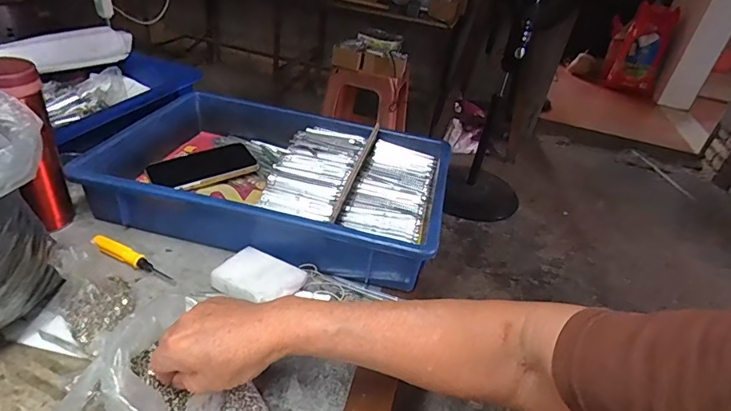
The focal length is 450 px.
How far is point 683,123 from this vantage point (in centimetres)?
236.1

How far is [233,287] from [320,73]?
6.426ft

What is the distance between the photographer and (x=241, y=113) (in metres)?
0.718

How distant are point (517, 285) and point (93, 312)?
129.8cm

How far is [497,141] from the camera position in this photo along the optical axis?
7.115ft

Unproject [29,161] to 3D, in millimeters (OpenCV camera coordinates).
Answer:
(-247, -33, 329)

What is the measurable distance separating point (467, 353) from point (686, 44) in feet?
8.169

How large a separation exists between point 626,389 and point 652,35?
103.60 inches

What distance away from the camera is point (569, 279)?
1.475 metres

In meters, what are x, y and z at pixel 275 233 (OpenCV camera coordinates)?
(-0.100, 0.032, 0.500)

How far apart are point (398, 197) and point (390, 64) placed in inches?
44.98

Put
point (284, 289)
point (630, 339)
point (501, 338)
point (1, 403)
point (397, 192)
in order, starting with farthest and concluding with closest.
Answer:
point (397, 192) > point (284, 289) > point (1, 403) > point (501, 338) > point (630, 339)

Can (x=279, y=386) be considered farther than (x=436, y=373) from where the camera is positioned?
Yes

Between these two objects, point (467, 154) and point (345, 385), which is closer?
point (345, 385)

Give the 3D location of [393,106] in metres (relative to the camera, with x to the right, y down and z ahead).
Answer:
(0.104, -0.372, 1.684)

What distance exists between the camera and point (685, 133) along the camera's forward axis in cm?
232.3

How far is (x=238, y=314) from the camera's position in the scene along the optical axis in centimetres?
34.7

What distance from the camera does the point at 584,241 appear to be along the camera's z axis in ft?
5.370

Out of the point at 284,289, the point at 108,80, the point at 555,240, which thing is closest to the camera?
the point at 284,289

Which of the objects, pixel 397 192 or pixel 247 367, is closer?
pixel 247 367

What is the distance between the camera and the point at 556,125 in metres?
2.346

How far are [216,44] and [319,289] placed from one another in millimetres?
2260

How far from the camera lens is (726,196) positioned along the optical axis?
6.447ft
